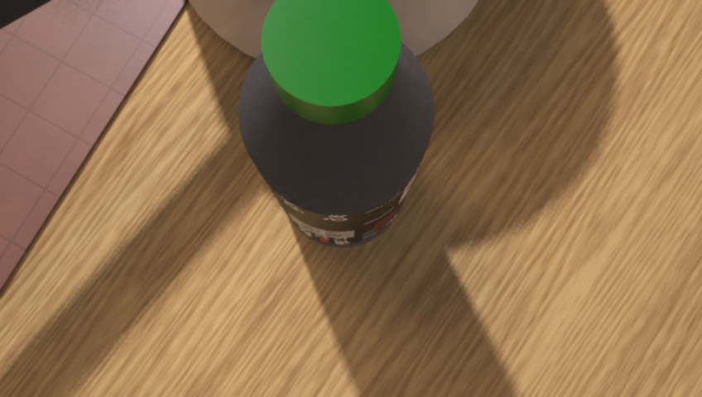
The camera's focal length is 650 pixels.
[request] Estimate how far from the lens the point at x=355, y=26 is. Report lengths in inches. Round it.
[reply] 5
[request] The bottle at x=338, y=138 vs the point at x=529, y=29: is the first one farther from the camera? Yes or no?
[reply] No
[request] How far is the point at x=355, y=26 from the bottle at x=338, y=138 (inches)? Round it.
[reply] 1
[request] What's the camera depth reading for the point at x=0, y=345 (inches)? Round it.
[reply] 11
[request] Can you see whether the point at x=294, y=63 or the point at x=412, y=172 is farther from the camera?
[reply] point at x=412, y=172
